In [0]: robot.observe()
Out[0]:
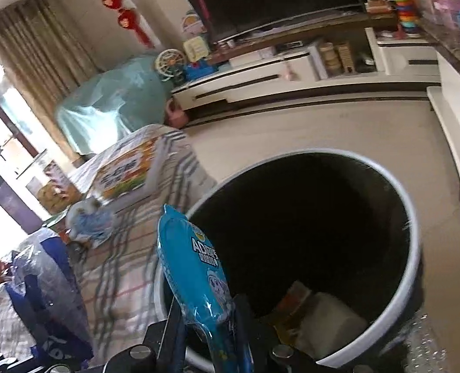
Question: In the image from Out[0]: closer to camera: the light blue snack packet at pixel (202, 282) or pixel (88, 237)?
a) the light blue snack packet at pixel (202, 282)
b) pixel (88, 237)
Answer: a) the light blue snack packet at pixel (202, 282)

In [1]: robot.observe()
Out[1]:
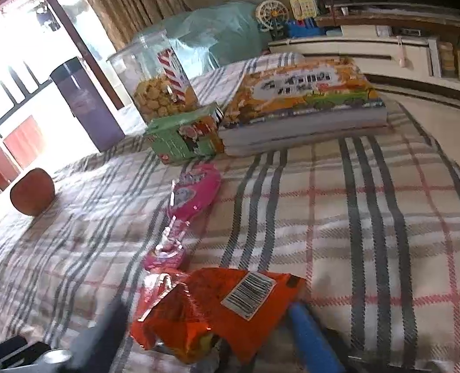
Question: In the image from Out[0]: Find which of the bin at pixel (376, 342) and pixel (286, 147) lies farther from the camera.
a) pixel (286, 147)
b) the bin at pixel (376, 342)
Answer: a) pixel (286, 147)

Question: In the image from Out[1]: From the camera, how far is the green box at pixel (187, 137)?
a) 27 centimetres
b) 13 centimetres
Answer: a) 27 centimetres

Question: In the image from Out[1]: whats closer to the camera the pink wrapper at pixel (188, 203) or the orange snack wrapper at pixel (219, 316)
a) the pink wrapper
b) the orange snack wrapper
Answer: b) the orange snack wrapper

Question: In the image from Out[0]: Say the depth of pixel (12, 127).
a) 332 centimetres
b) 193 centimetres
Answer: b) 193 centimetres

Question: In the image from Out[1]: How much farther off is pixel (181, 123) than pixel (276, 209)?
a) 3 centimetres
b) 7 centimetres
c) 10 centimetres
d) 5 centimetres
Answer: c) 10 centimetres

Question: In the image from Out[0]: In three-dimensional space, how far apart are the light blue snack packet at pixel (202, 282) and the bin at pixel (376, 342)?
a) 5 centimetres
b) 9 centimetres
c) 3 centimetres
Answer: b) 9 centimetres

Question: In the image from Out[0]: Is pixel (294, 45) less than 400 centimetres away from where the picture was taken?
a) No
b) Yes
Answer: b) Yes

